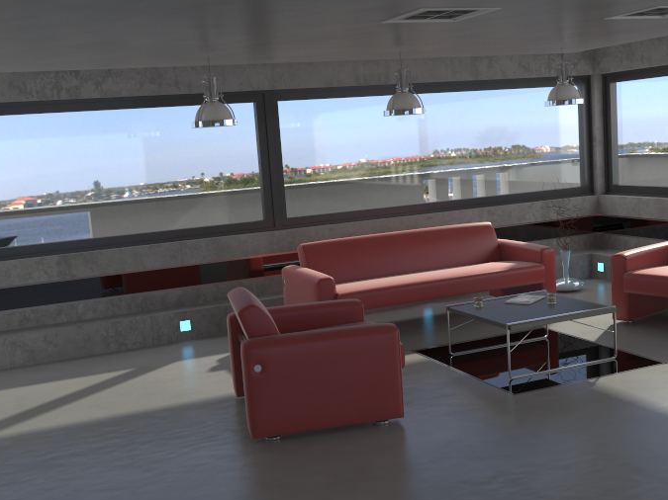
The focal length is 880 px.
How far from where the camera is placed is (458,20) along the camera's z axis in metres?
5.85

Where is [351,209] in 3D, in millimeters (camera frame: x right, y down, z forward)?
(202, -451, 9902)

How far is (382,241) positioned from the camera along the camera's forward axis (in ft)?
29.7

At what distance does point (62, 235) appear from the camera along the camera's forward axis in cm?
876

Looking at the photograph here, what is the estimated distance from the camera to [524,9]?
5569 mm

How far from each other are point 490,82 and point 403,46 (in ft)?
10.2

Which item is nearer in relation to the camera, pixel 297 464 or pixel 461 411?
pixel 297 464

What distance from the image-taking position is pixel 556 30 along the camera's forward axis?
6970mm

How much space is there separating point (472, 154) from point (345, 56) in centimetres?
288

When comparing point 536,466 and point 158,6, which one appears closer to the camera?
point 158,6

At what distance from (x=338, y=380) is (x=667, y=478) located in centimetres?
208

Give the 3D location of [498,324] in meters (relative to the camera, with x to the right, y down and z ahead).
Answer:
(1.27, 0.58, 6.73)

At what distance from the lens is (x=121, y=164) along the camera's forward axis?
8.91m

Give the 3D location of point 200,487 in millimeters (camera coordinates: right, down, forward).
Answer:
(-761, 1356, 5002)

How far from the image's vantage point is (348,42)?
6.88 meters

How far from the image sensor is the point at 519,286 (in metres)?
8.65

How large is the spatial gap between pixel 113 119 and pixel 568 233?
201 inches

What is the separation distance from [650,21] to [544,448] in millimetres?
3569

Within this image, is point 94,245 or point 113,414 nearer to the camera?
point 113,414

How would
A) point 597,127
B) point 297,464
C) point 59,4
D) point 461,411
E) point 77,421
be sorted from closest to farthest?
point 59,4 < point 297,464 < point 461,411 < point 77,421 < point 597,127

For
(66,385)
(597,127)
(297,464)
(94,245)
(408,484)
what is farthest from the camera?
(597,127)

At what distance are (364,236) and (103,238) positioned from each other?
263 centimetres

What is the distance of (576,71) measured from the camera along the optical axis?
10.7 m
